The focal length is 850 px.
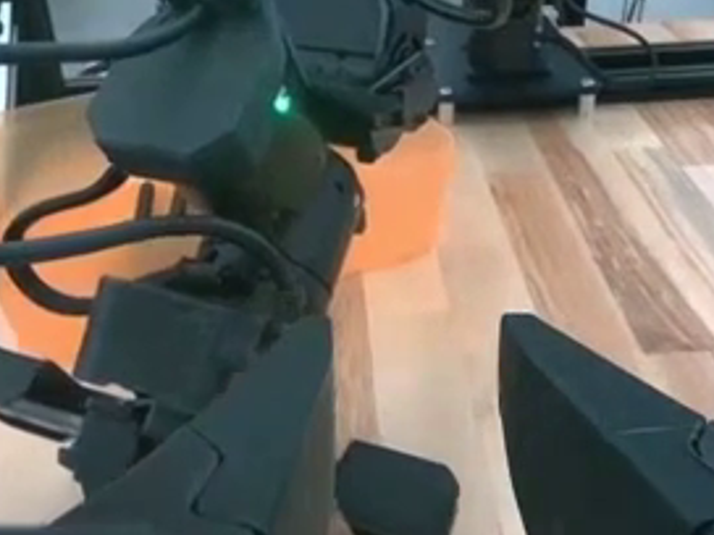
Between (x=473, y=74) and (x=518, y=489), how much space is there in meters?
0.584

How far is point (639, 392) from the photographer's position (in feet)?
0.271

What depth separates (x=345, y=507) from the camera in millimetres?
300

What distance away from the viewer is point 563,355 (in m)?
0.093

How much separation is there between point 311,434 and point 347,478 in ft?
0.778

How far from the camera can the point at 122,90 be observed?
0.831ft

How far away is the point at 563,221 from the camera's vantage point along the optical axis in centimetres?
51.5

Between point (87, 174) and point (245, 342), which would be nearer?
point (245, 342)

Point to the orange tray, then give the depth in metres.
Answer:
[400, 208], 0.462 metres

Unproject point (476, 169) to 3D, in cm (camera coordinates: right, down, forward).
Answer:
(8.0, -6.7, 57.3)

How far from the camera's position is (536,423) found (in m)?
0.090

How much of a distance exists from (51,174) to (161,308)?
1.049ft

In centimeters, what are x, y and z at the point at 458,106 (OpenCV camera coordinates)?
(7.5, -12.2, 63.4)

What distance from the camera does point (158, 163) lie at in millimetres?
247

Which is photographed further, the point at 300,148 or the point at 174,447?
the point at 300,148

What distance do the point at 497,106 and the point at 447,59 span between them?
0.213 feet

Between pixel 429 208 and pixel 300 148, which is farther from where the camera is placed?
pixel 429 208

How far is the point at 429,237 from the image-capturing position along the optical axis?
481 mm
